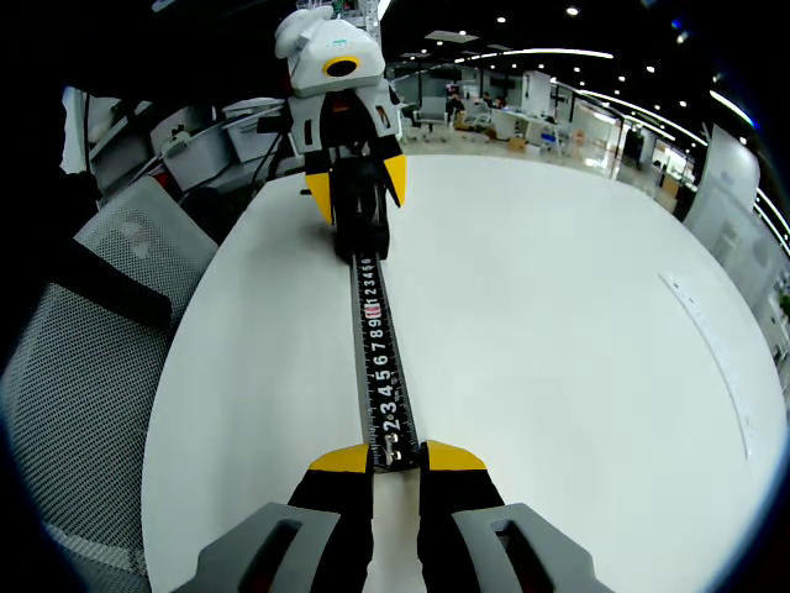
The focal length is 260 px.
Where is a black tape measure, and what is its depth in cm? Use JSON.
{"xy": [393, 441], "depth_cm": 11.8}
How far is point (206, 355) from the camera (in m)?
0.169
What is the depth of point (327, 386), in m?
0.153
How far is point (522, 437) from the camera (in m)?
0.125
